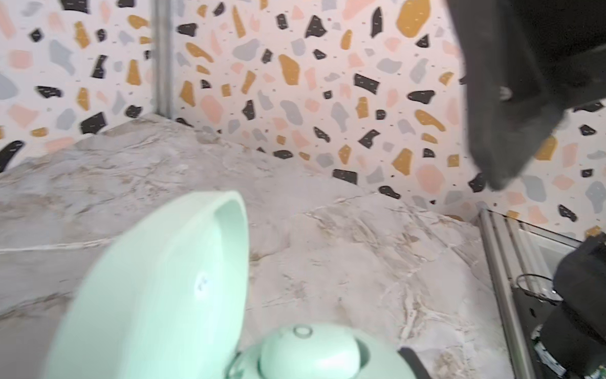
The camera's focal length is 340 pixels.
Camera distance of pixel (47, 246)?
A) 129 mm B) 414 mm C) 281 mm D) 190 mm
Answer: B
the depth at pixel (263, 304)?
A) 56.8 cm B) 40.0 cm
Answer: B
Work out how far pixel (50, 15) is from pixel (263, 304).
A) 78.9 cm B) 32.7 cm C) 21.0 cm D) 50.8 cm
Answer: D
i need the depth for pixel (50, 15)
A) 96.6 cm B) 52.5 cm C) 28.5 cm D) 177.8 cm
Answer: B
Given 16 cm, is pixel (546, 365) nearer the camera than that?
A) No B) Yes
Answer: A
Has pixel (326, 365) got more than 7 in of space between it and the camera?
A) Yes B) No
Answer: B
